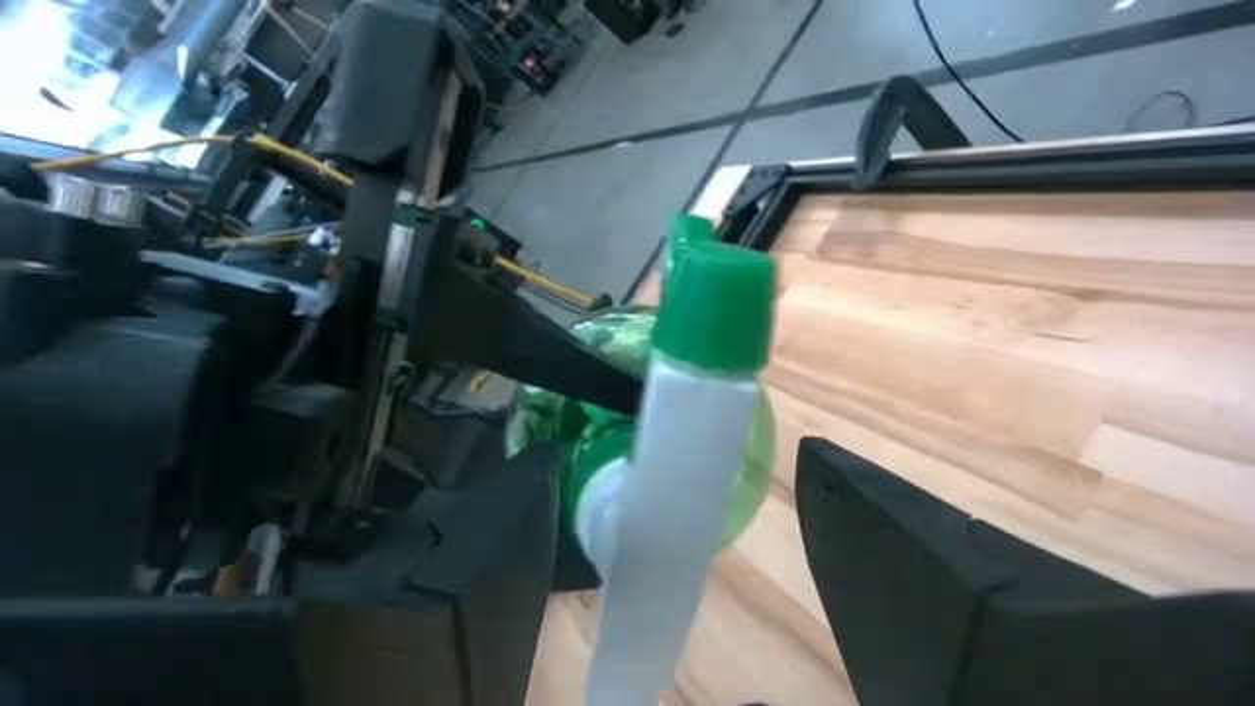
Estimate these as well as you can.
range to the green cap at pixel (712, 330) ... 8 cm.
